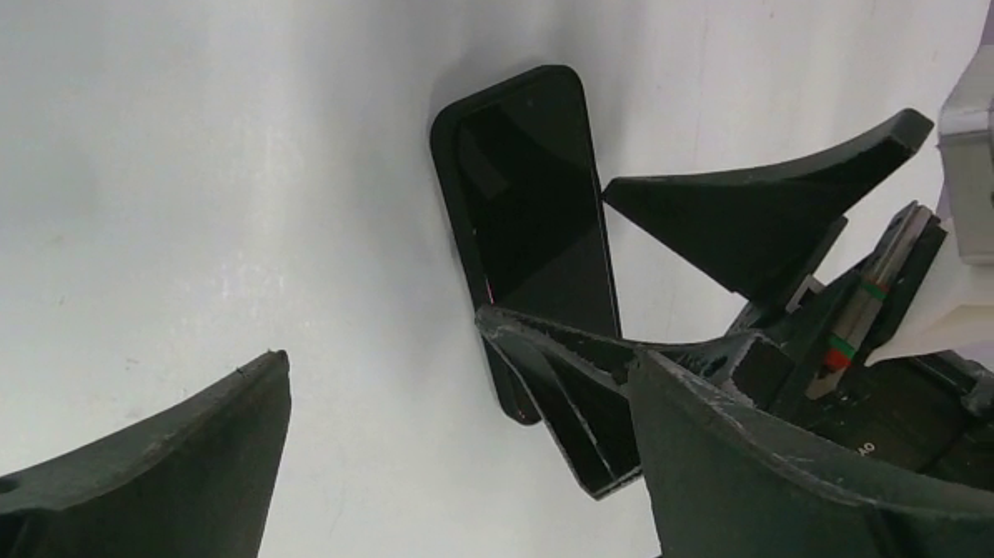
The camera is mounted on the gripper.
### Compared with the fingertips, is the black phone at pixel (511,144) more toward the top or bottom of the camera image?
top

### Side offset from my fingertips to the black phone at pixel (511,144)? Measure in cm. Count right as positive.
2.0

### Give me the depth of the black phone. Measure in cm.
26.0

